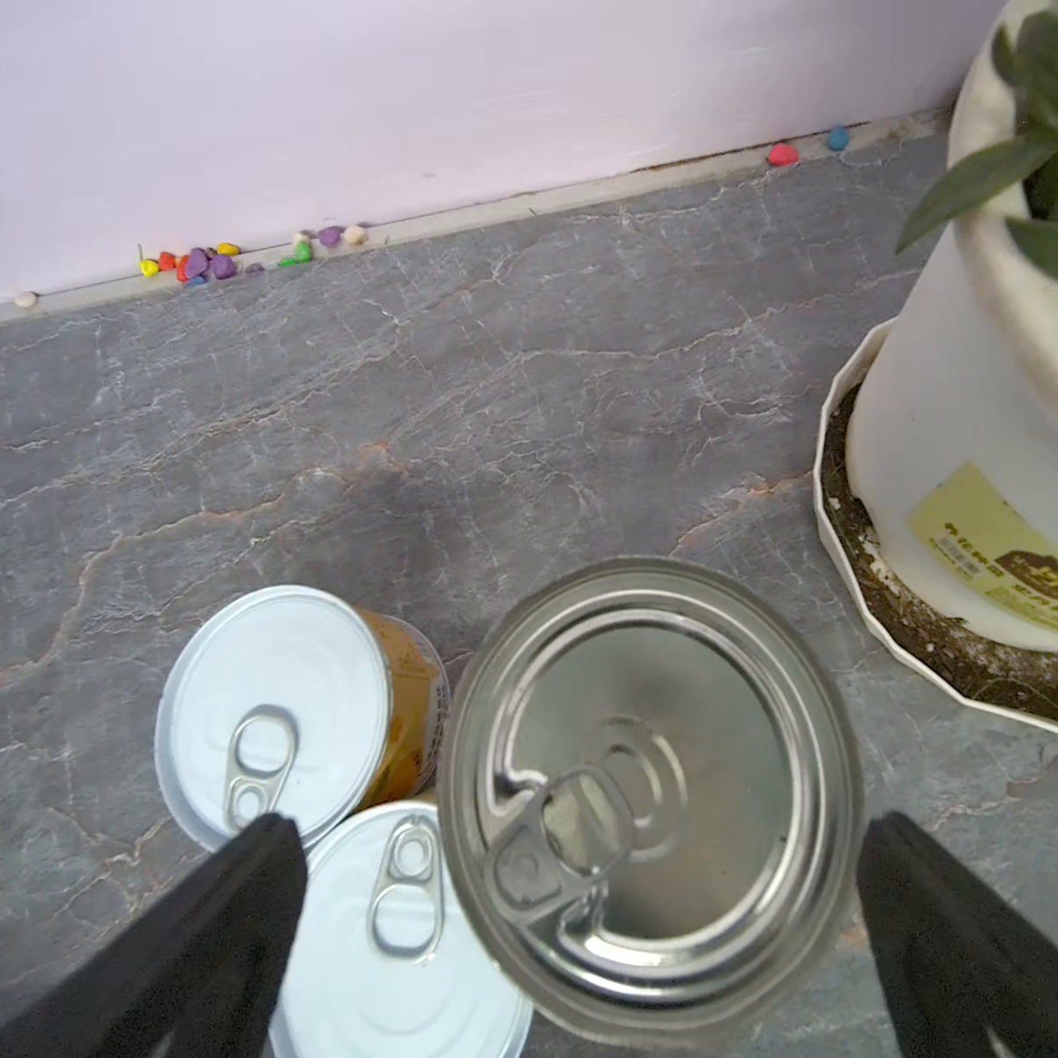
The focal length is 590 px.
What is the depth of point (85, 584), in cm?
26.8
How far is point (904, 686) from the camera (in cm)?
21.9
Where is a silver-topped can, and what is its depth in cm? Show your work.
Position in the image: (655, 787)
Opposite edges: (470, 918), (832, 686)
Apparent span = √((832 - 470)² + (918 - 686)²) = 430 px
True span ≈ 8.6 cm
Distance = focal length · true span / apparent span = 590 · 8.6 / 430 = 11.8 cm
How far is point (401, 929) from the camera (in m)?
0.16
